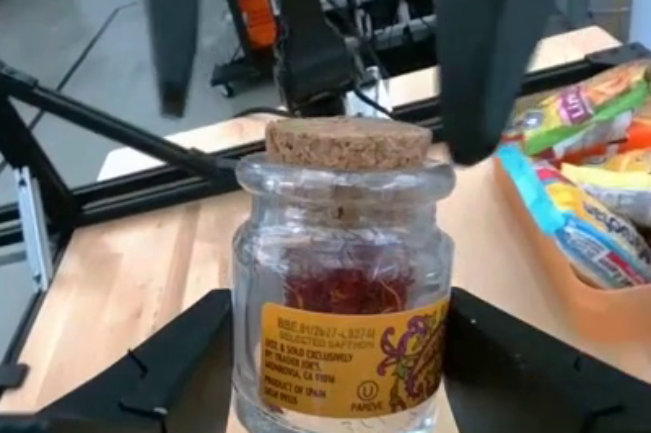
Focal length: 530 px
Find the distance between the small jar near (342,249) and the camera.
3.3 inches.
